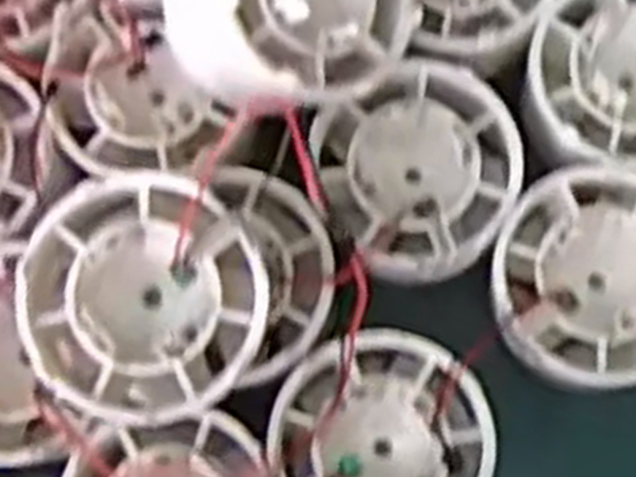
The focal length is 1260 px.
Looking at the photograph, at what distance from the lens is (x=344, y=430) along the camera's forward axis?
1.004ft

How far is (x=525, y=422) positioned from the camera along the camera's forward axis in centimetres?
42.5

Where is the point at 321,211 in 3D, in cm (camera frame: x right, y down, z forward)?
(0.1, -0.7, 31.2)

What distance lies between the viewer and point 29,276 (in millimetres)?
269

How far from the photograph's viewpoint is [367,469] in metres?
0.307

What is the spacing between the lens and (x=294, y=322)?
0.305 metres

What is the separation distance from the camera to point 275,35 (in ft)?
0.927

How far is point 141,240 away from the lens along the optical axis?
279 mm

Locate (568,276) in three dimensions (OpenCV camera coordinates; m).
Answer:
(0.062, 0.009, 0.313)

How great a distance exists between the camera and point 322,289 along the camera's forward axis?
0.303 metres

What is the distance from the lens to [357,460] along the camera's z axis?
12.03 inches

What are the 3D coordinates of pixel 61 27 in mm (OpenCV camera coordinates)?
(-65, -53, 320)

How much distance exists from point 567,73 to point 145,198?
0.369 feet

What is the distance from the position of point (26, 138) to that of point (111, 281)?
0.194 feet
